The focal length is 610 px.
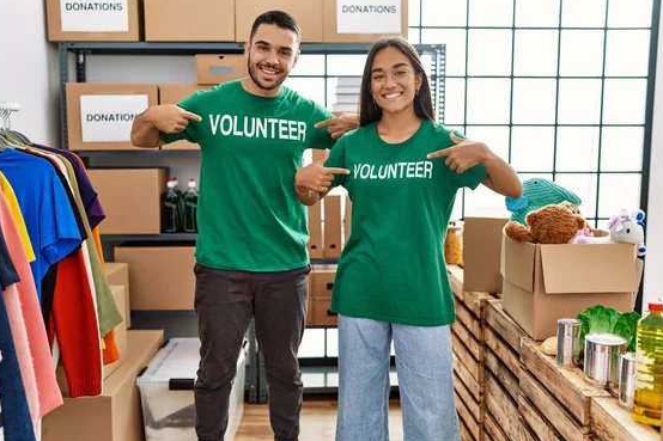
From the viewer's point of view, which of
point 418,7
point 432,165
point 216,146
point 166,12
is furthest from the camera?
point 418,7

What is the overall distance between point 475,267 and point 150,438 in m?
1.42

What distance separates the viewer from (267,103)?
6.24ft

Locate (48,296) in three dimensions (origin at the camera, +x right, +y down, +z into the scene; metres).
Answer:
(-0.81, 0.22, 1.73)

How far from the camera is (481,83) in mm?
3602

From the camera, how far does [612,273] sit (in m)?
1.67

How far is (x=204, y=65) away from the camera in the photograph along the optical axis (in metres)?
2.80

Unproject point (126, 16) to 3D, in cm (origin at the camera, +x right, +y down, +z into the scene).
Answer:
(-95, -95, 280)

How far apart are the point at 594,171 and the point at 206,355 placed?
277 centimetres

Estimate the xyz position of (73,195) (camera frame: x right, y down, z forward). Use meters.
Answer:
(-0.76, -0.07, 1.78)

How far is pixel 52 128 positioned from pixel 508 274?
2249 mm

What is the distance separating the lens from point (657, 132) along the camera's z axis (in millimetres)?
3605

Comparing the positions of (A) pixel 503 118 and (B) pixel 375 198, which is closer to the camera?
(B) pixel 375 198

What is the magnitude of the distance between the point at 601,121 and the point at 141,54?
8.82 ft

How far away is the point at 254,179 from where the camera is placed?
186 cm

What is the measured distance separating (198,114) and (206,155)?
0.13 m

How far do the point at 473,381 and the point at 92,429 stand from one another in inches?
54.3

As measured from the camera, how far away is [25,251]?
148cm

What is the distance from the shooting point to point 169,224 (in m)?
2.96

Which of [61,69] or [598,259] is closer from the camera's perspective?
[598,259]

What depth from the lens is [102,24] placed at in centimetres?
279

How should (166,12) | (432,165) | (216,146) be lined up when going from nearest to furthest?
(432,165)
(216,146)
(166,12)

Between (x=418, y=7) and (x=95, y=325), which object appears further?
(x=418, y=7)
